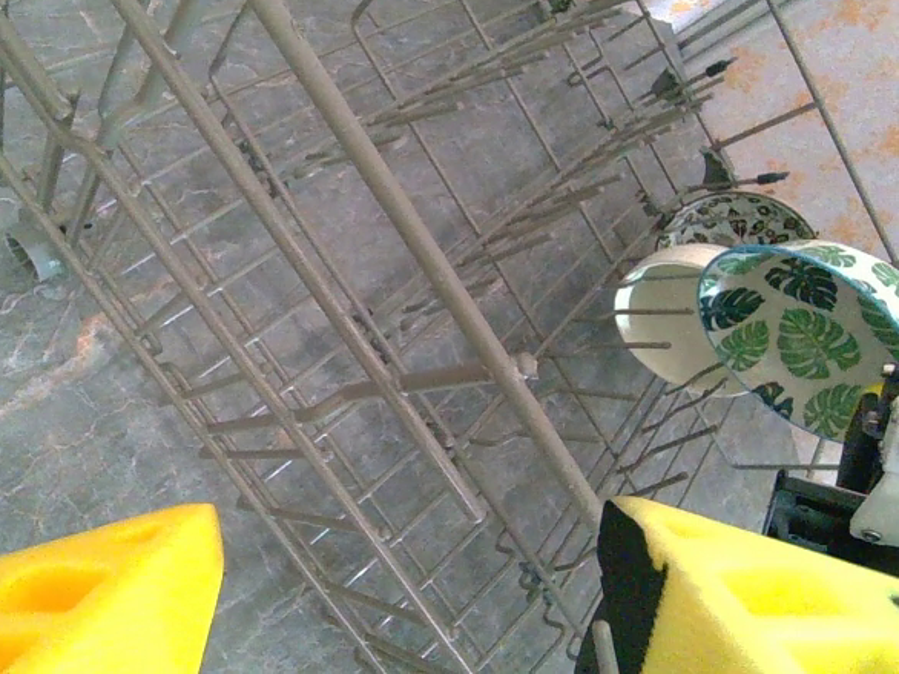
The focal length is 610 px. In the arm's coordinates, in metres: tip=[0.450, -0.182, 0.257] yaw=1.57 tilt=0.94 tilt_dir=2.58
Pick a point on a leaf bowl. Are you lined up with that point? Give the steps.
Leaf bowl: pixel (790, 333)
Where the gripper would land if it went straight down: (115, 506)
Error right in the picture ~ 0.329 m
Error up in the picture ~ 0.093 m
Picture right, in the arm's axes = (cos(yaw), sin(yaw)) = (cos(1.57), sin(1.57)) = (0.001, 1.000)
Picture up, in the arm's axes = (-sin(yaw), cos(yaw)) = (-1.000, 0.001)
Move = error right * picture right + error up * picture up = 0.329 * (0.001, 1.000) + 0.093 * (-1.000, 0.001) = (-0.093, 0.329) m
Target = tip + move = (0.450, -0.182) + (-0.093, 0.329) = (0.357, 0.147) m
Distance to move = sqrt((-0.093)**2 + 0.329**2) = 0.342 m
Lined up (within 0.02 m)? 0.342 >= 0.02, so no
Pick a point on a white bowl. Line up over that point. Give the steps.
White bowl: pixel (668, 321)
Where the gripper would land if it went straight down: (115, 506)
Error right in the picture ~ 0.359 m
Error up in the picture ~ 0.128 m
Picture right, in the arm's axes = (cos(yaw), sin(yaw)) = (cos(1.57), sin(1.57)) = (0.001, 1.000)
Picture up, in the arm's axes = (-sin(yaw), cos(yaw)) = (-1.000, 0.001)
Move = error right * picture right + error up * picture up = 0.359 * (0.001, 1.000) + 0.128 * (-1.000, 0.001) = (-0.128, 0.359) m
Target = tip + move = (0.450, -0.182) + (-0.128, 0.359) = (0.322, 0.177) m
Distance to move = sqrt((-0.128)**2 + 0.359**2) = 0.381 m
Lined up before moving (within 0.02 m)? 0.381 >= 0.02, so no
